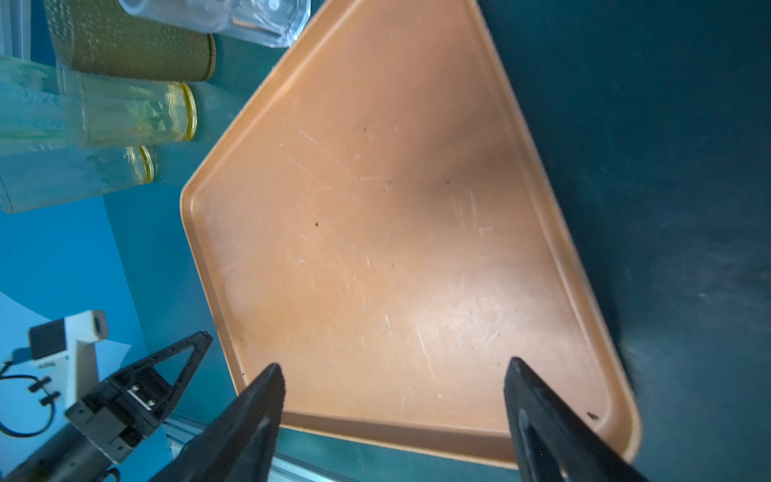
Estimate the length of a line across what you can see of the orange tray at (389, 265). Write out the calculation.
True span: about 28.0 cm
Opposite edges: (296, 42), (461, 458)
Apparent span = sqrt((461 - 296)^2 + (458 - 42)^2) = 448 px
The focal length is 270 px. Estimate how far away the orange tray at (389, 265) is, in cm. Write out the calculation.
Depth = focal length * true span / apparent span = 270 * 28.0 / 448 = 16.9 cm
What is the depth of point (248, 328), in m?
0.31
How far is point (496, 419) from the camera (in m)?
0.16
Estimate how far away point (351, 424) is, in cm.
23.0
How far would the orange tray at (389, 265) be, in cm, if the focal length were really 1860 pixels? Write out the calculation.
Depth = focal length * true span / apparent span = 1860 * 28.0 / 448 = 116.2 cm
